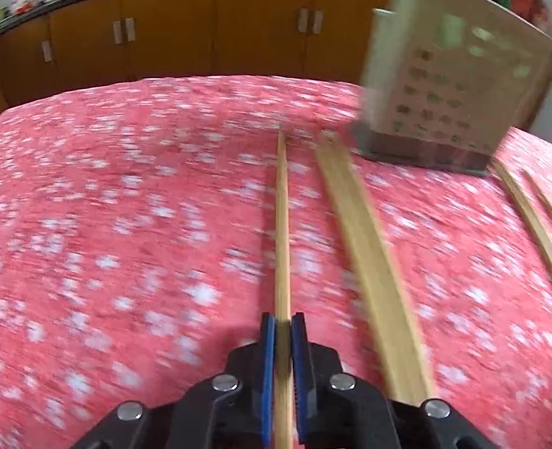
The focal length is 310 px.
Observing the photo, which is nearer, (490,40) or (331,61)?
(490,40)

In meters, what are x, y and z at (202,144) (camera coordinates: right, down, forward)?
(-0.054, -0.060, 0.217)

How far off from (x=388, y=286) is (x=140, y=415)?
12.2 cm

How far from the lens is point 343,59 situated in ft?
3.939

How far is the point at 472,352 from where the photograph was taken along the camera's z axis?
12.1 centimetres

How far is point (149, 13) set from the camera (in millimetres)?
948

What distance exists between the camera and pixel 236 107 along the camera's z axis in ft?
0.843

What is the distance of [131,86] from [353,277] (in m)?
0.305

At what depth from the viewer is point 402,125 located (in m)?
0.198

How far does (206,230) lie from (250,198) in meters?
0.035

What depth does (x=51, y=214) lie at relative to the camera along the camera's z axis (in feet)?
0.531

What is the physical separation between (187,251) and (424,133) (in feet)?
0.594

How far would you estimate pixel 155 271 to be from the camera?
0.466ft

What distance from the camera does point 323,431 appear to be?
2.48 inches

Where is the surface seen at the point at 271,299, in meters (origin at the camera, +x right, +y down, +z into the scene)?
(-0.002, 0.034, 0.137)

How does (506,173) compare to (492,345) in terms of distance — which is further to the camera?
(506,173)

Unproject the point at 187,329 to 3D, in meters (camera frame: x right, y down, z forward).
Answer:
(-0.039, 0.045, 0.124)

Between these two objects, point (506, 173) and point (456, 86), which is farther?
point (506, 173)

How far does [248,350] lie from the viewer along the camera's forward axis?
9.3cm

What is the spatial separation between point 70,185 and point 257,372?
0.187 metres

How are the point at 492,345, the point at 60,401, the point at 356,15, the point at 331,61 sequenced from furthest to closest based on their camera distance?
the point at 331,61
the point at 356,15
the point at 492,345
the point at 60,401

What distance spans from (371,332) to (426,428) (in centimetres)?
7.3

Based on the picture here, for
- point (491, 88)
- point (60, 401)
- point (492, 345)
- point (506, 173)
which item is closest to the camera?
point (60, 401)
